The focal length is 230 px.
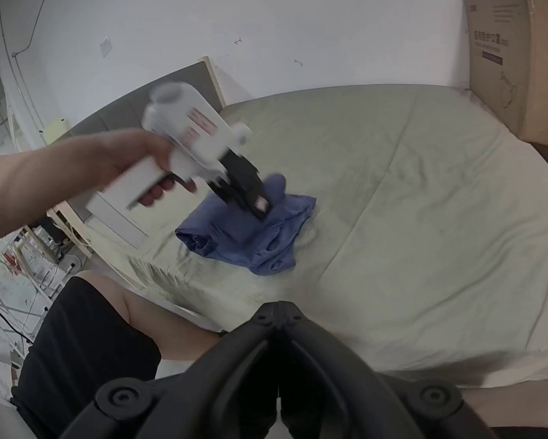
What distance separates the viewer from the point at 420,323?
213 mm

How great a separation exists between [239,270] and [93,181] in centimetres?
24.9

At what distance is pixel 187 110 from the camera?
0.234m

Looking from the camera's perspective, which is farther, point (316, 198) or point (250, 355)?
point (316, 198)

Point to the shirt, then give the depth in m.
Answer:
(247, 237), 0.355 m

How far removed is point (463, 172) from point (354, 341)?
15.97 inches

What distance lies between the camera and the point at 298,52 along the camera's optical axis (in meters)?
1.007

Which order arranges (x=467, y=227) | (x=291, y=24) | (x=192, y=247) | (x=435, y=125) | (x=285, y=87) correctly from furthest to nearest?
(x=285, y=87), (x=291, y=24), (x=435, y=125), (x=192, y=247), (x=467, y=227)

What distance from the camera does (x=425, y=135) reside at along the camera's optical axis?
48.9 cm

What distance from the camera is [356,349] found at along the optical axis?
22.7cm

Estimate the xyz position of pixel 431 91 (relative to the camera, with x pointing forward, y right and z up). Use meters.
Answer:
(0.739, 0.710, 0.571)

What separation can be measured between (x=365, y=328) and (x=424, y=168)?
14.06 inches

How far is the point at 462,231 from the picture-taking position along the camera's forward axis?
274mm

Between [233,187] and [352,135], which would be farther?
[352,135]

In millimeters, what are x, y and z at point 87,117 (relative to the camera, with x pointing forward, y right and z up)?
(670, -789, 419)

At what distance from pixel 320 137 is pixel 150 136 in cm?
49.5

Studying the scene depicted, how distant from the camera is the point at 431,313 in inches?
8.46

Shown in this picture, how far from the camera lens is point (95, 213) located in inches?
7.83
